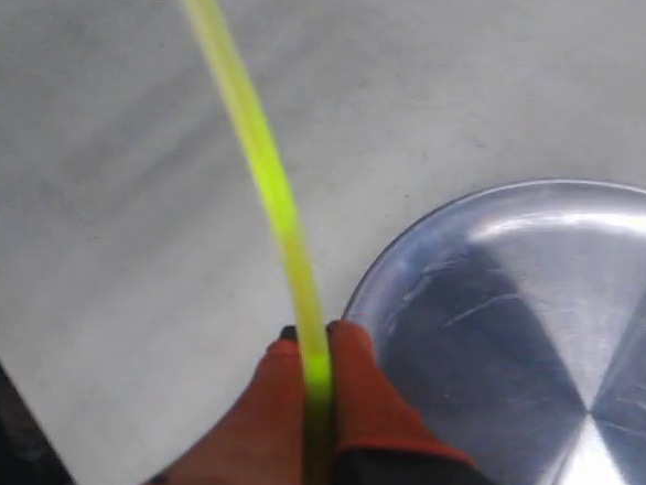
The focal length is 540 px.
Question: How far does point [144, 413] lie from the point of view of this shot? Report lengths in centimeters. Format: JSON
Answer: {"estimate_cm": 32.8}

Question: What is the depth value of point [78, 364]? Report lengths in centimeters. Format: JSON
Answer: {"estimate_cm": 35.1}

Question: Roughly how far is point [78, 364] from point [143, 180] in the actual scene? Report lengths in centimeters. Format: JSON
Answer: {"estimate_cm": 13.7}

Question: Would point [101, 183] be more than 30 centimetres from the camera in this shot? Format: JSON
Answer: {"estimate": true}

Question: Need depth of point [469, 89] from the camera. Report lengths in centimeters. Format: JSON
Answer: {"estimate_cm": 38.2}

